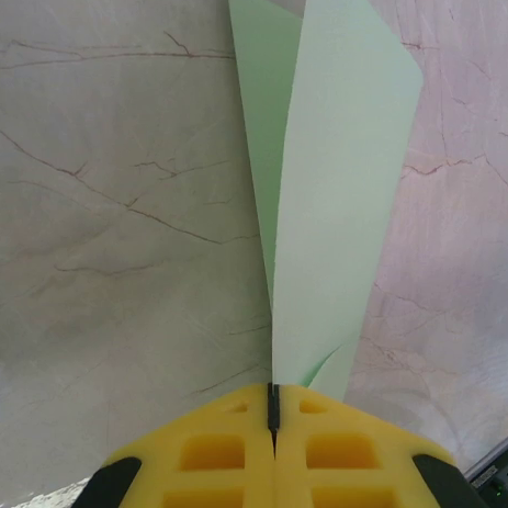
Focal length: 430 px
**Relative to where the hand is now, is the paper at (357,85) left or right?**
right

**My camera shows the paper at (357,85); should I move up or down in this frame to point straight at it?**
up

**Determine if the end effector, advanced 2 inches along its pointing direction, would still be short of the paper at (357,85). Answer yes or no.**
yes

